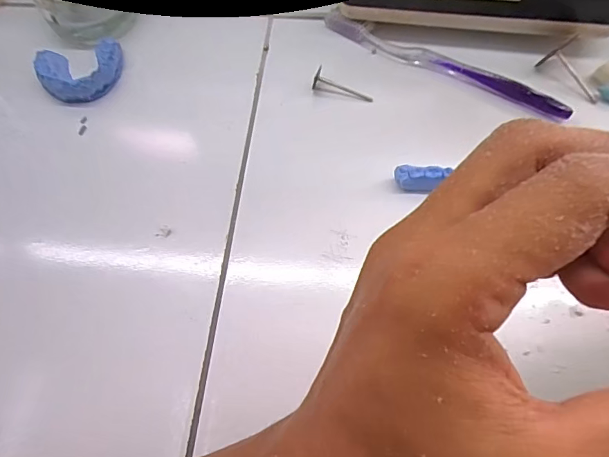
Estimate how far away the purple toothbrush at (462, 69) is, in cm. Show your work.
Edge pixels: (324, 20), (571, 116)
Actual size across the line of sight ≈ 19.2 cm
Apparent size = √((571 − 324)² + (116 − 20)²) = 265 px
Focal length ≈ 430 px
Depth = focal length × actual size / apparent size = 430 × 19.2 / 265 = 31.2 cm
